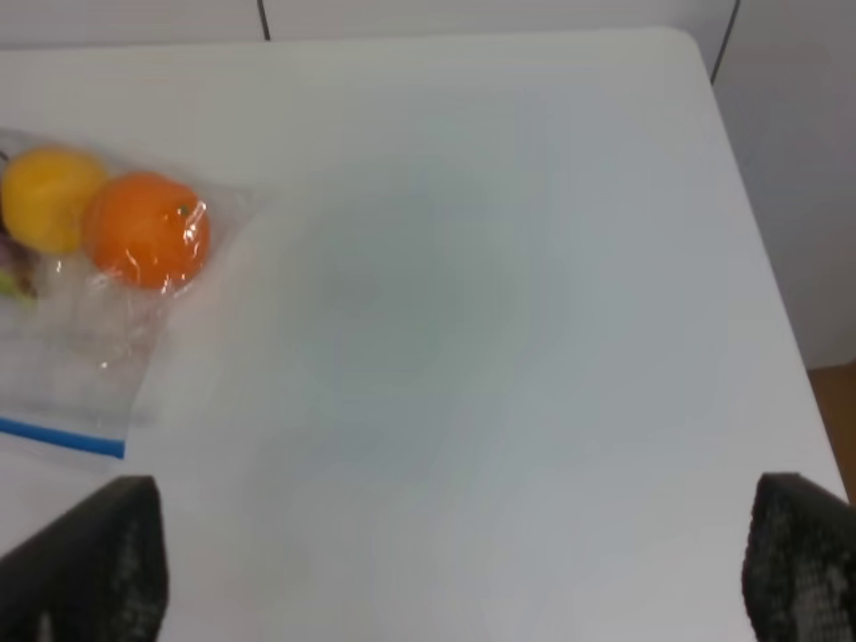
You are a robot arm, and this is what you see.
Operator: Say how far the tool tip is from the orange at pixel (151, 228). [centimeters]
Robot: roughly 42.9 cm
